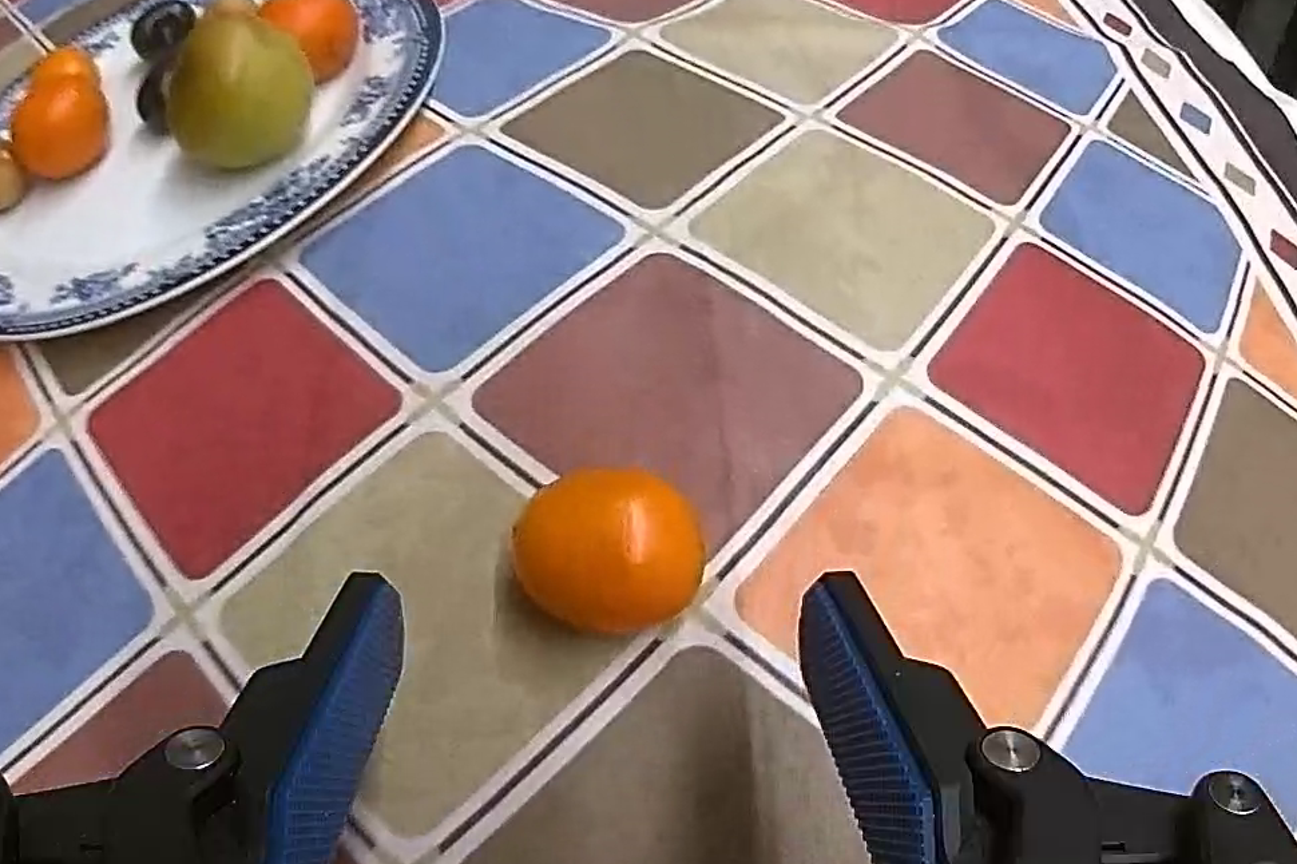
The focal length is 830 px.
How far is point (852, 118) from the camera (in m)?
0.252
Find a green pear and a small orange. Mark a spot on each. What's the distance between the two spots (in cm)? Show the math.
Green pear: at (242, 82), depth ~ 21.5 cm
Small orange: at (606, 546), depth ~ 13.9 cm
Offset across the image ~ 15.5 cm
Depth offset = 21.5 - 13.9 = 7.6 cm
Straight-line distance = sqrt(offset across the image**2 + depth offset**2) = sqrt(15.5**2 + 7.6**2) = 17.3 cm
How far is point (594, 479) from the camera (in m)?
0.150
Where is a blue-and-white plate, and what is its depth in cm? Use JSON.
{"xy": [146, 226], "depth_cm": 23.3}
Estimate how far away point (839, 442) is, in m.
0.180
